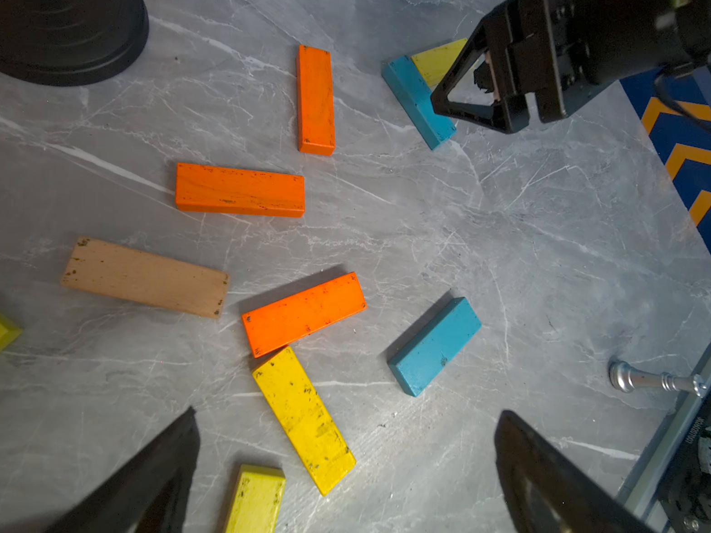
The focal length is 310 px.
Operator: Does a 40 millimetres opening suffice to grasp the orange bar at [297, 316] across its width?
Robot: yes
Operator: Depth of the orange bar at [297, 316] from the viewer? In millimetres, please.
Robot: 218 millimetres
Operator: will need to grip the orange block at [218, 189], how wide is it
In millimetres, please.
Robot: 31 millimetres
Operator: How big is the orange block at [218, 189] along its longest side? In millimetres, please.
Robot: 88 millimetres
